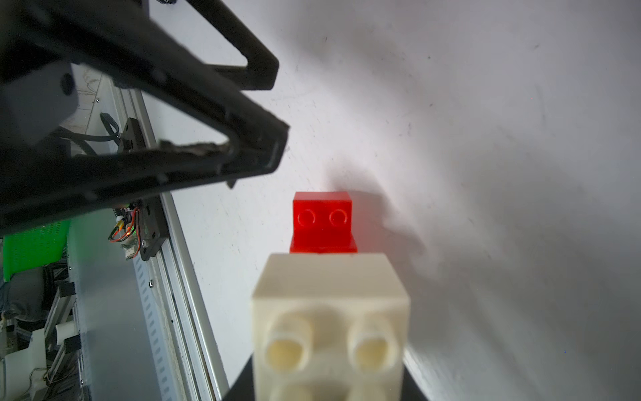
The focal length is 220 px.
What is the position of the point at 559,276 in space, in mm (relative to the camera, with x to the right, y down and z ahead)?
(94, 28, 88)

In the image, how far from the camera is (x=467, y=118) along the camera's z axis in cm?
10.4

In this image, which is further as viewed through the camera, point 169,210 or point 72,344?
point 72,344

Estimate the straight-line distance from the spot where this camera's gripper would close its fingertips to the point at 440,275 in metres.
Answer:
0.063

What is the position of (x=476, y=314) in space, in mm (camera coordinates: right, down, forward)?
(72, 49, 103)

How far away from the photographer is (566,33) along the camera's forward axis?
0.283ft

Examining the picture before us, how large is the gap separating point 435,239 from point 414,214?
0.59 inches

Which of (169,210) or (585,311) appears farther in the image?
(169,210)

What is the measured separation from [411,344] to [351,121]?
0.120 meters

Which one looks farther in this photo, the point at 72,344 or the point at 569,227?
the point at 72,344

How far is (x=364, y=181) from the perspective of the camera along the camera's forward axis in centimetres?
13.1

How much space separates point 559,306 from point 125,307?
0.470 metres

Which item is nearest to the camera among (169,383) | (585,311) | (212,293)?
(585,311)

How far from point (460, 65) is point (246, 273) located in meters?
0.194

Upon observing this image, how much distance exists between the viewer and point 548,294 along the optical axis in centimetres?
9.0

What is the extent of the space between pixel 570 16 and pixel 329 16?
116mm

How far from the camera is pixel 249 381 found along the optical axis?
2.44 inches

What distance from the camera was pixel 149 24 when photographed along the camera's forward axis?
4.5cm

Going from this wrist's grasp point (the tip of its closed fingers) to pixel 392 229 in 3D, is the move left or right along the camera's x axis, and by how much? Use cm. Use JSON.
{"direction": "right", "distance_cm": 3.9}

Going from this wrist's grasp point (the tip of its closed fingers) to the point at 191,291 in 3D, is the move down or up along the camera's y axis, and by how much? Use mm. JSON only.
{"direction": "down", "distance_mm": 42}

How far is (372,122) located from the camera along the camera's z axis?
5.06 inches

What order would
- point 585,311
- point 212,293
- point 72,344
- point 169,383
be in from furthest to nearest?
point 72,344, point 169,383, point 212,293, point 585,311

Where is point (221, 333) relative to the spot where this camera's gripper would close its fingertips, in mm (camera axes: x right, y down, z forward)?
(-93, 67, 117)

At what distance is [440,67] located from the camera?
110mm

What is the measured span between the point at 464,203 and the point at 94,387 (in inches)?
26.23

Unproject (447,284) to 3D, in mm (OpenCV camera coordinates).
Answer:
(62, 39, 109)

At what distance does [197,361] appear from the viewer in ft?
0.759
